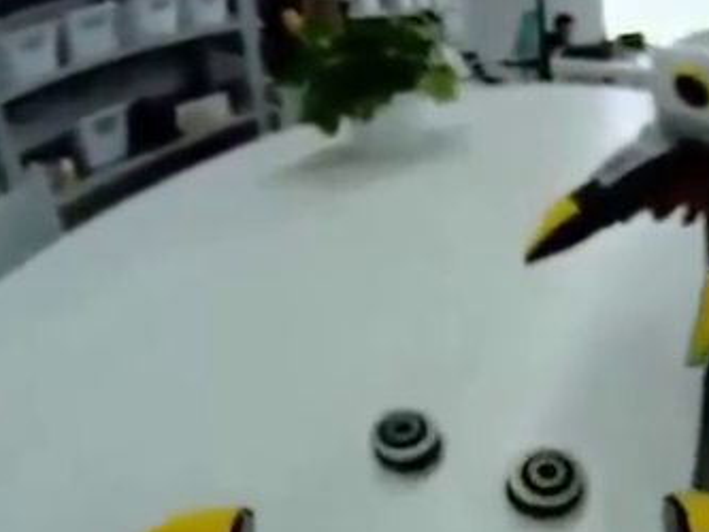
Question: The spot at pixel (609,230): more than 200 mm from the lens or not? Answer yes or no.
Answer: Yes

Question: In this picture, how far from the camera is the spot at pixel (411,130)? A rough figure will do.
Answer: Looks like 877 mm.

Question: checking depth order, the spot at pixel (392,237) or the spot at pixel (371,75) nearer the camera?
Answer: The spot at pixel (392,237) is closest.

